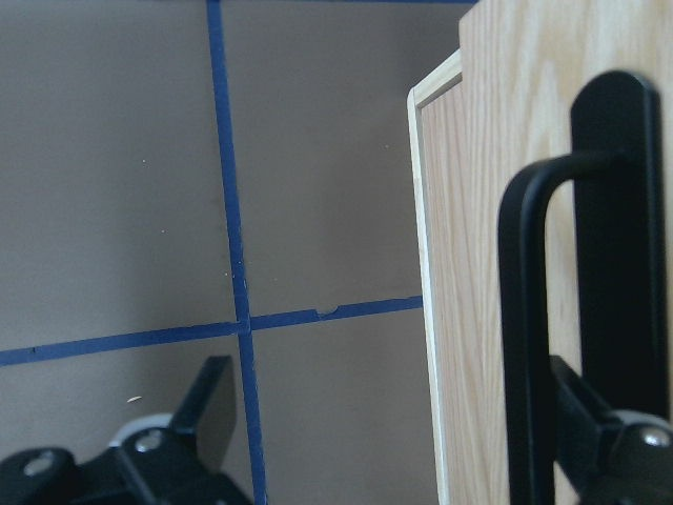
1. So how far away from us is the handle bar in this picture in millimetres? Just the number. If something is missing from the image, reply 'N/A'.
129
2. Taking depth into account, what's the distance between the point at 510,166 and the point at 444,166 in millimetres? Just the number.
78
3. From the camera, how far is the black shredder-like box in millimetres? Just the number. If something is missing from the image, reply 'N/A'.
N/A
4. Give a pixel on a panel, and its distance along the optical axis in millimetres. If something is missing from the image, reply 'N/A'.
473,317, 308 mm
